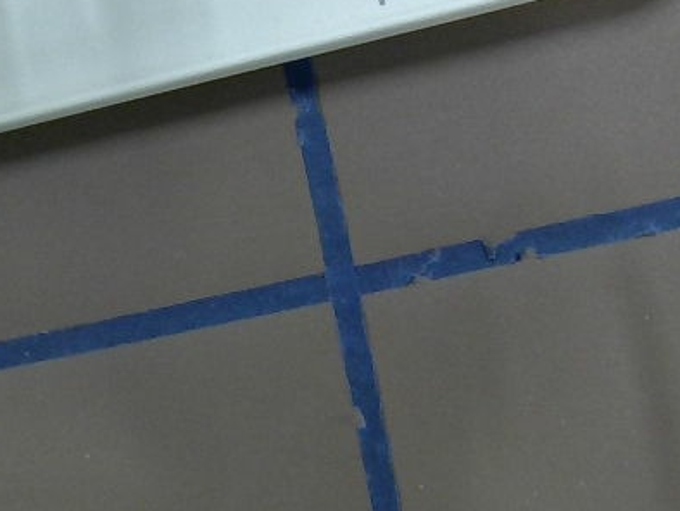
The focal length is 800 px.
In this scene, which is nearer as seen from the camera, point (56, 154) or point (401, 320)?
point (401, 320)

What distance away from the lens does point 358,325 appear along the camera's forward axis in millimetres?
263

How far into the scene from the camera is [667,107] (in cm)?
25.1

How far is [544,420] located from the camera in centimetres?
24.9

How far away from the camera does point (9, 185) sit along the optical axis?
11.52 inches

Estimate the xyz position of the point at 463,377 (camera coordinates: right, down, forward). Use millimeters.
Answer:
(40, 39, 255)

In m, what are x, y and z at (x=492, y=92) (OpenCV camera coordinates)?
(0.050, -0.053, 0.262)

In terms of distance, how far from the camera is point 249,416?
0.268 m

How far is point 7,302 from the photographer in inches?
11.37

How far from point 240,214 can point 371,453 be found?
0.091 meters

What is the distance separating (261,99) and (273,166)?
0.078ft

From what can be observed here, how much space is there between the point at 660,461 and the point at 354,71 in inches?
6.33

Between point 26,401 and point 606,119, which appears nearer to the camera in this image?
point 606,119

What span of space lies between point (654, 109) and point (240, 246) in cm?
14.2

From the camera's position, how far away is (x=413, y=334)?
260 millimetres

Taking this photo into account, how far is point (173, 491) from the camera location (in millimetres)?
271

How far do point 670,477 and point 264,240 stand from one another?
0.152 meters

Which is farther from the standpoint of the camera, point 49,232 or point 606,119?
point 49,232

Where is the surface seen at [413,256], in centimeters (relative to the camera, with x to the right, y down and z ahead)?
(2.4, 0.0, 26.2)

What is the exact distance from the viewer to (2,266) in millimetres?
290

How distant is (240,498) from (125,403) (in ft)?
0.170
